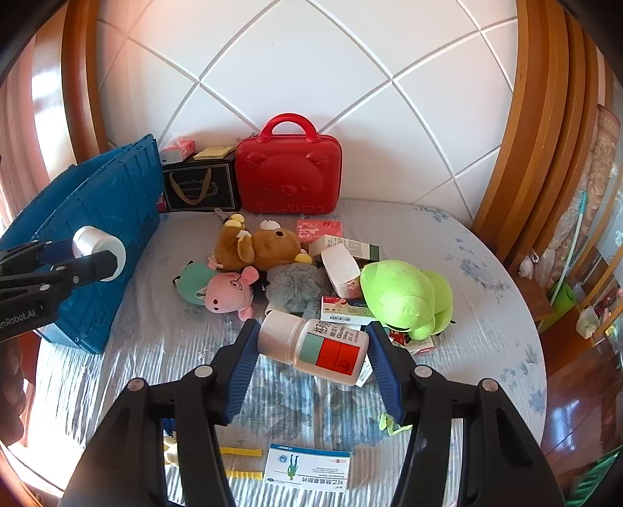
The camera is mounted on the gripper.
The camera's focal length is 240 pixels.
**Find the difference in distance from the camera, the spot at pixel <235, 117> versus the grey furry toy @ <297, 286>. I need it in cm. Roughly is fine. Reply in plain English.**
The extra depth of the spot at pixel <235, 117> over the grey furry toy @ <297, 286> is 22 cm.

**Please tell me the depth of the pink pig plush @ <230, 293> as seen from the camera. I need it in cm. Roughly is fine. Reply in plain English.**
Looking through the camera, the pink pig plush @ <230, 293> is about 40 cm away.

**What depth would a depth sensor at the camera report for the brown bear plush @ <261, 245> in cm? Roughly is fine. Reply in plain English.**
From the lens, the brown bear plush @ <261, 245> is about 44 cm away.

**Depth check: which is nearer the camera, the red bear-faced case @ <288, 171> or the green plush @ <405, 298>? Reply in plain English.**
Of the two, the red bear-faced case @ <288, 171> and the green plush @ <405, 298>, the one nearest the camera is the green plush.

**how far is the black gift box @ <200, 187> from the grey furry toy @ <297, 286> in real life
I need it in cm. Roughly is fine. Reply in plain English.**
The actual distance between the grey furry toy @ <297, 286> and the black gift box @ <200, 187> is close to 50 cm.

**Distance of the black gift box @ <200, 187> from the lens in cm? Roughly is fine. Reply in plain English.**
The black gift box @ <200, 187> sits 67 cm from the camera.

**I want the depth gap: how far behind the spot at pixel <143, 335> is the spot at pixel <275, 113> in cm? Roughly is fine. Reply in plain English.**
The depth of the spot at pixel <275, 113> exceeds that of the spot at pixel <143, 335> by 22 cm.

